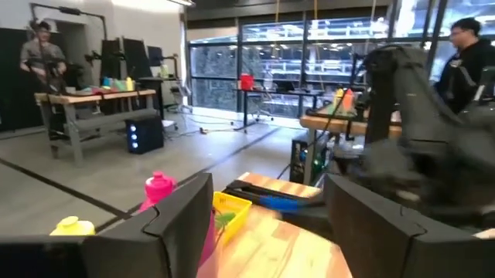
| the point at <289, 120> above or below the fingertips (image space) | Above |
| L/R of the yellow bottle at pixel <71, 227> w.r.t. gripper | Left |
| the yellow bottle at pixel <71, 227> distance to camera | 30 cm |
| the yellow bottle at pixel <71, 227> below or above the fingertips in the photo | Below |
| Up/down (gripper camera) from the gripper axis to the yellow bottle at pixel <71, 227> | Down |
